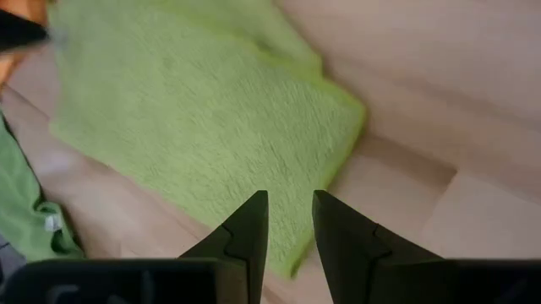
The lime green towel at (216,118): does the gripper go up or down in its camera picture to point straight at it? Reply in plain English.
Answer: The gripper should go up.
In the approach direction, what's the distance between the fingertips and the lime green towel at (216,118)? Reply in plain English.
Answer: 90mm more.
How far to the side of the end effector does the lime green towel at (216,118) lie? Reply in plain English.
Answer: 46mm to the left.
